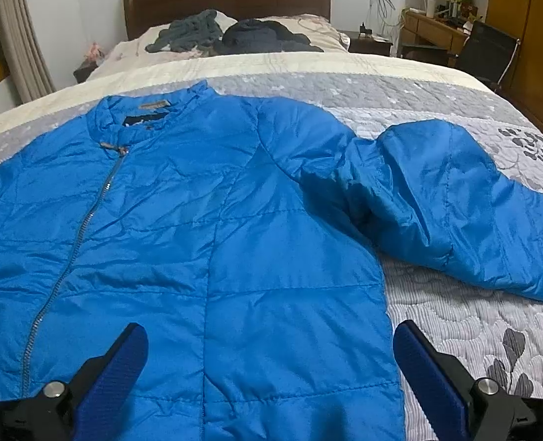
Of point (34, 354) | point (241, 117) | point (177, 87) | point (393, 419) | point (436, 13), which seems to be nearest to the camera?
point (393, 419)

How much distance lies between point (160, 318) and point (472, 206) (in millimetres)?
261

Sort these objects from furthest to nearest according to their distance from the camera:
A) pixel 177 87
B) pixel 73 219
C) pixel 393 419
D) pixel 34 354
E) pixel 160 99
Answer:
pixel 177 87
pixel 160 99
pixel 73 219
pixel 34 354
pixel 393 419

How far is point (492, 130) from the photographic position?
1.192ft

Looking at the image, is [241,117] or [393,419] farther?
[241,117]

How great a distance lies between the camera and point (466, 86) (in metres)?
0.502

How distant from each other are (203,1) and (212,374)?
2763mm

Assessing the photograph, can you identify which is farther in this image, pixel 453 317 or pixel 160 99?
pixel 160 99

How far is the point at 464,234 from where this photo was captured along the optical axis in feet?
0.659

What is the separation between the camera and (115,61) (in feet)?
5.817

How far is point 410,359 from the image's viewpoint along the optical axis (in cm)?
9.2

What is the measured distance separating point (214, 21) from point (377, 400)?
2.469 meters

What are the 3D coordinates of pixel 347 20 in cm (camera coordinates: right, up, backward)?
(67.3, 180.6, -223.6)

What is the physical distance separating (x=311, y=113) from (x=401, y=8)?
282.6 centimetres

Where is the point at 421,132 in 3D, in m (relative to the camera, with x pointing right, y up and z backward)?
(0.147, 0.089, -0.265)

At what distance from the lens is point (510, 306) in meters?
0.176

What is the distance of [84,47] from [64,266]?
9.717 feet

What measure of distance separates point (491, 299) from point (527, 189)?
0.185 m

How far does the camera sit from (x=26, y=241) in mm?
219

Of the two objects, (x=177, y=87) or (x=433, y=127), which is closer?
(x=433, y=127)

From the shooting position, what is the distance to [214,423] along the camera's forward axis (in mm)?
133

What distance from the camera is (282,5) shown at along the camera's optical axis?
2095 mm

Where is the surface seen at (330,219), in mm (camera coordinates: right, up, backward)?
(44, 1, -226)
